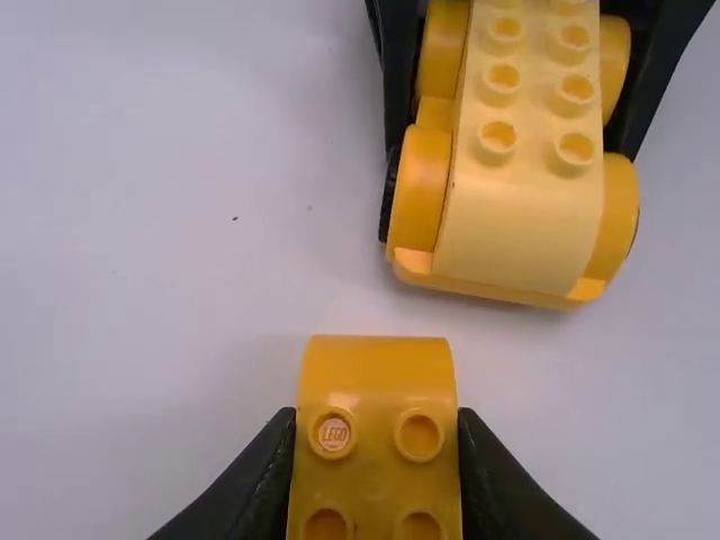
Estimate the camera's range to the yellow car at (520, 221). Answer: 97 mm
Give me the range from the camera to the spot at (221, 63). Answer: 160 mm
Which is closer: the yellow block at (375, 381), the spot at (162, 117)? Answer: The yellow block at (375, 381)
